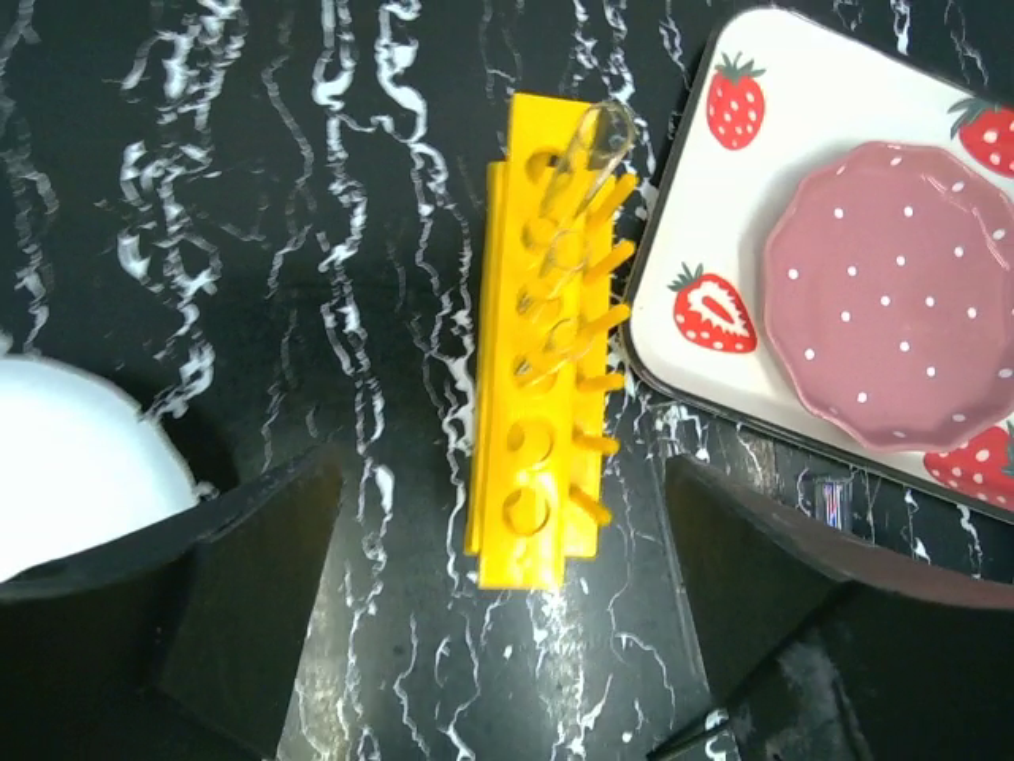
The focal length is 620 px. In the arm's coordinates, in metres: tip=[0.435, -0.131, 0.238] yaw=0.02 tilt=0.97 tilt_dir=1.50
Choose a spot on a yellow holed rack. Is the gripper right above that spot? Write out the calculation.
Yellow holed rack: pixel (536, 514)
Where the gripper would land: (451, 455)
Offset right in the image ≈ 0.035 m
Offset up in the image ≈ -0.025 m
Image right, in the arm's axes = (cos(yaw), sin(yaw)) = (cos(0.02), sin(0.02)) = (1.000, 0.020)
Image up, in the arm's axes = (-sin(yaw), cos(yaw)) = (-0.020, 1.000)
Move = offset right × image right + offset up × image up = 0.035 × (1.000, 0.020) + (-0.025) × (-0.020, 1.000) = (0.036, -0.024) m
New position = tip + move = (0.435, -0.131) + (0.036, -0.024) = (0.471, -0.155) m
Distance to move = √(0.036² + (-0.024)²) = 0.043 m
Lined up (within 0.02 m)? 0.043 ≥ 0.02, so no
